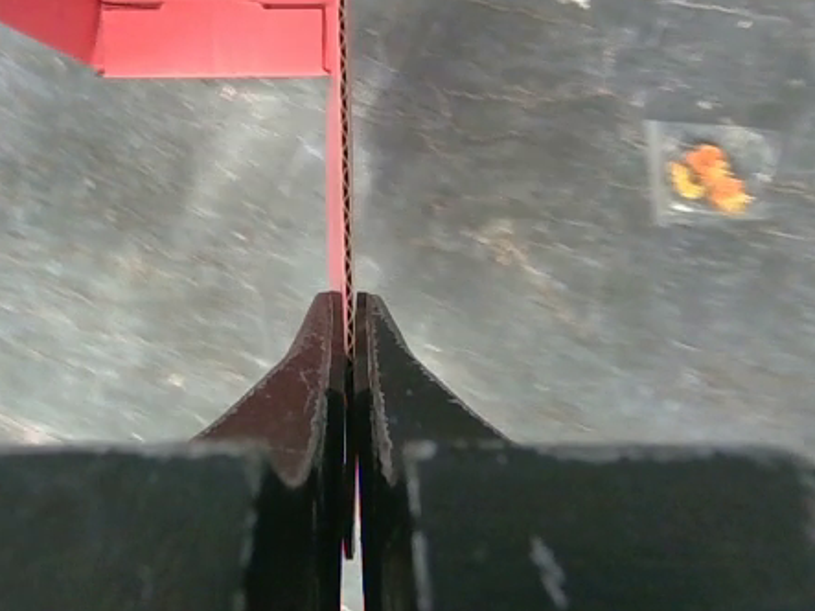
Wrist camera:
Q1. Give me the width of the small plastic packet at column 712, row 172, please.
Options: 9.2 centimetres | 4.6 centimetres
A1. 4.6 centimetres

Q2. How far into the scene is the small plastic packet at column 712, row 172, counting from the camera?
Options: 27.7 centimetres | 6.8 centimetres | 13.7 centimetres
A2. 27.7 centimetres

